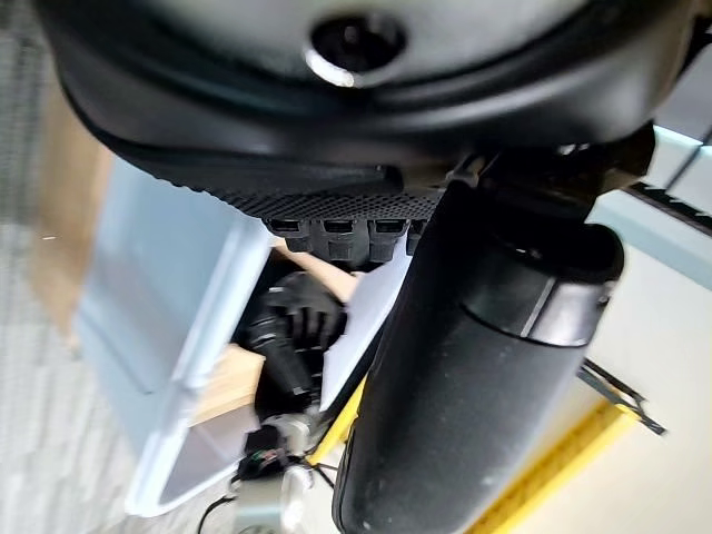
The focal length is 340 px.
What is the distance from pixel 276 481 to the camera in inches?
13.22

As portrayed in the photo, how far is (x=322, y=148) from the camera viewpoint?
5.1cm

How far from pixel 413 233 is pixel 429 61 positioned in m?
0.107

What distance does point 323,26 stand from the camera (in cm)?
4.2

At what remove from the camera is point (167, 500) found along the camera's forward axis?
412 millimetres

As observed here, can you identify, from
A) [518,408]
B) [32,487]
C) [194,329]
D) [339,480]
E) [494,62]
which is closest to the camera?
[494,62]

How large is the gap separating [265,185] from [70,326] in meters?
0.695

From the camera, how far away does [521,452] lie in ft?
0.230

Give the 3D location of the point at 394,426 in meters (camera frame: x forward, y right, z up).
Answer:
(0.071, 0.005, -0.031)

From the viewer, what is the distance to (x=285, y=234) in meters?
0.129

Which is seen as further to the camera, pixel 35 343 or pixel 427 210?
pixel 35 343

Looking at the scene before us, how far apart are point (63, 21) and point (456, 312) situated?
6.8cm

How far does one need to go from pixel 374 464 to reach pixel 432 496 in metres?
0.015

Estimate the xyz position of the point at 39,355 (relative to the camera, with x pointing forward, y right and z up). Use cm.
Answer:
(62.2, -61.9, -14.0)

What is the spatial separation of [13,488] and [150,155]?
1.167 m

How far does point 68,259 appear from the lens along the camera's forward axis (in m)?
0.538

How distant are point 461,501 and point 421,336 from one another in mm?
43

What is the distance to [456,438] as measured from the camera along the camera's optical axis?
0.069m

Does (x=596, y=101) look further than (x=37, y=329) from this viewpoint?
No

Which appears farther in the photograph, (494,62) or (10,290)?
(10,290)

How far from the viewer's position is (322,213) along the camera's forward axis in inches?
3.98

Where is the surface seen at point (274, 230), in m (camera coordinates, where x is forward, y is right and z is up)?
(0.126, -0.037, 0.018)

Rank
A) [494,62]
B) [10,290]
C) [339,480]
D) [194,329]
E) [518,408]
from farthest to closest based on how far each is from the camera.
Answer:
1. [10,290]
2. [194,329]
3. [339,480]
4. [518,408]
5. [494,62]
